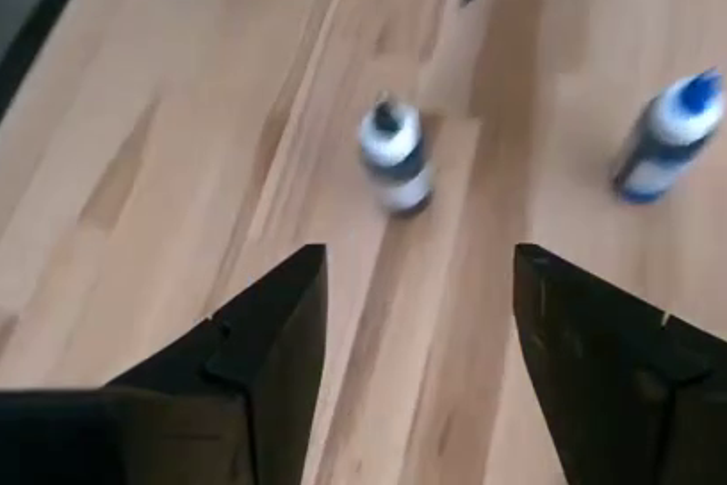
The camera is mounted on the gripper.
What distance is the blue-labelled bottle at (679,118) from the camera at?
Approximately 26.8 centimetres
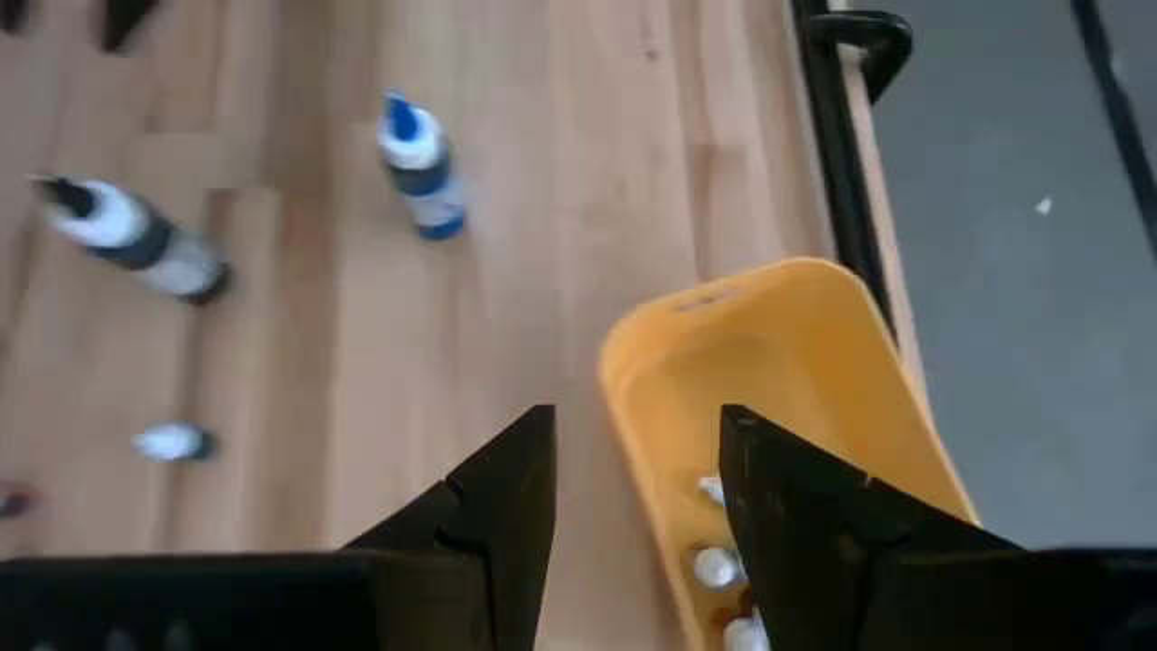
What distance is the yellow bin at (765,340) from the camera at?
Approximately 36.2 centimetres
